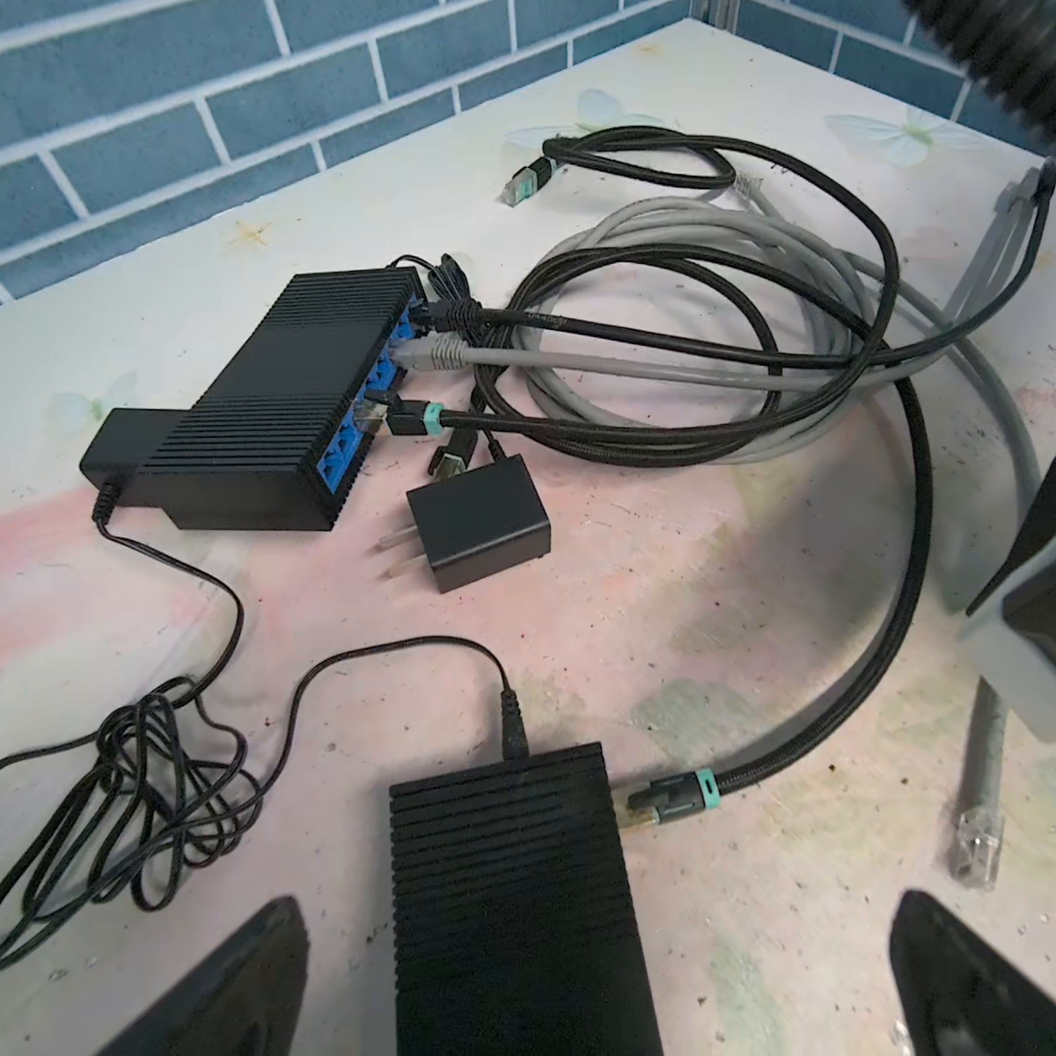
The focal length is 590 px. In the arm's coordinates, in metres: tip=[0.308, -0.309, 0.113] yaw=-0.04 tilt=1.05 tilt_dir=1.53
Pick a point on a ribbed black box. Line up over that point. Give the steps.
Ribbed black box: pixel (511, 896)
Going straight down, the gripper lands at: (585, 953)
Error right in the picture: about -0.021 m
Error up in the picture: about 0.013 m
Picture right, in the arm's axes = (cos(yaw), sin(yaw)) = (cos(-0.04), sin(-0.04)) = (0.999, -0.040)
Picture up, in the arm's axes = (-sin(yaw), cos(yaw)) = (0.040, 0.999)
Move = error right * picture right + error up * picture up = -0.021 * (0.999, -0.040) + 0.013 * (0.040, 0.999) = (-0.020, 0.014) m
Target = tip + move = (0.308, -0.309) + (-0.020, 0.014) = (0.288, -0.295) m
Length of the move = sqrt((-0.020)^2 + 0.014^2) = 0.024 m
Lined up to begin with (within 0.02 m)? 0.024 >= 0.02, so no
